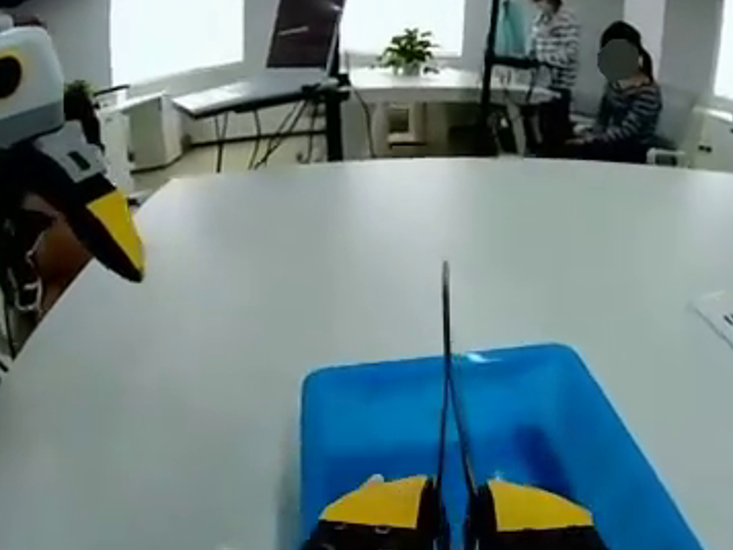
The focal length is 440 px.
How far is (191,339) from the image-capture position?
0.947 ft

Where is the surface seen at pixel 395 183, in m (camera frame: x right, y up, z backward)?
(0.035, 0.119, -0.559)

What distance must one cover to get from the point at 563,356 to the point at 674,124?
2198mm

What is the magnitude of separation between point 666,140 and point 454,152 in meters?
1.280

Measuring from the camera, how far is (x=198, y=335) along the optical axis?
11.53 inches

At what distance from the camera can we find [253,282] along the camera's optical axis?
353mm

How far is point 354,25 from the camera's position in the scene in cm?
362.8

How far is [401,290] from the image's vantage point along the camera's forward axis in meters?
0.330

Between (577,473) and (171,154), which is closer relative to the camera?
(577,473)

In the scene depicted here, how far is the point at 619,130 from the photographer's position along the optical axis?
1.687m

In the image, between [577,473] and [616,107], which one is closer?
[577,473]

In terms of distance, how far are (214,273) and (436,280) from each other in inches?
7.61

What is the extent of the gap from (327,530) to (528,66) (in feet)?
6.022

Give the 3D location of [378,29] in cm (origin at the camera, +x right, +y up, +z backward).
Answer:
(1.2, 231.3, -365.0)

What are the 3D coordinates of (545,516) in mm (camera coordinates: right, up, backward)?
(37, -54, -79)

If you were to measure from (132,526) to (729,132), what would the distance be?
326.3 centimetres

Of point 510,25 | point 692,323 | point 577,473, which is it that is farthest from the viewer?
point 510,25

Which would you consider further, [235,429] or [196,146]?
[196,146]

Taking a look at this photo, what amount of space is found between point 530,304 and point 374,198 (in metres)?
0.265

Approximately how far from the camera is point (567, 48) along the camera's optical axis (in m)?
1.716

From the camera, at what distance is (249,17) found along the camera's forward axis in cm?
369.3

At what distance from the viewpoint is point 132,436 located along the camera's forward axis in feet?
0.693

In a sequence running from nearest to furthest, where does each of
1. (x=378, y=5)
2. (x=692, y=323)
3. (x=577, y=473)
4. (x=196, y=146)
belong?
(x=577, y=473) < (x=692, y=323) < (x=378, y=5) < (x=196, y=146)
